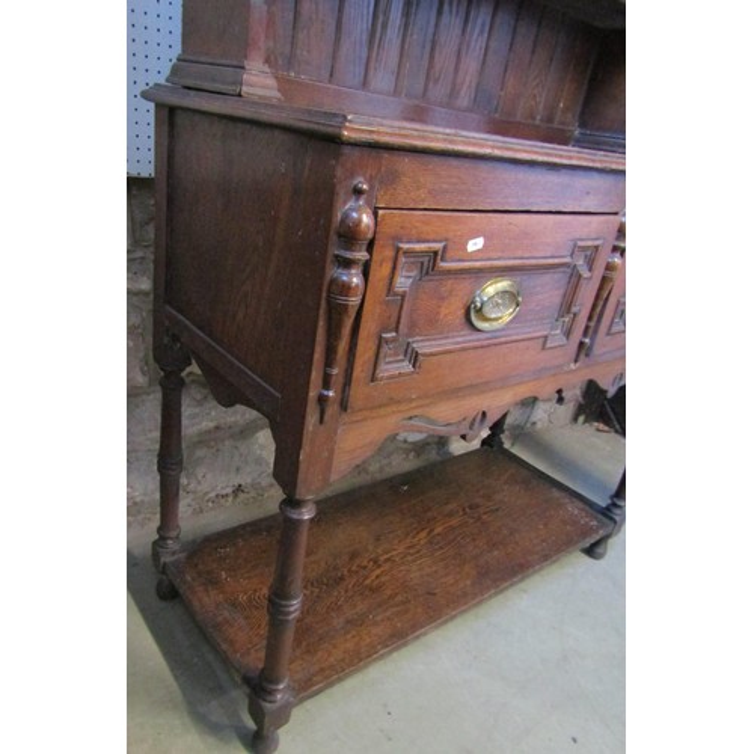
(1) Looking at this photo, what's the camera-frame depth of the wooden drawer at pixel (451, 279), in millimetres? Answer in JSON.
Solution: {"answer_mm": 1271}
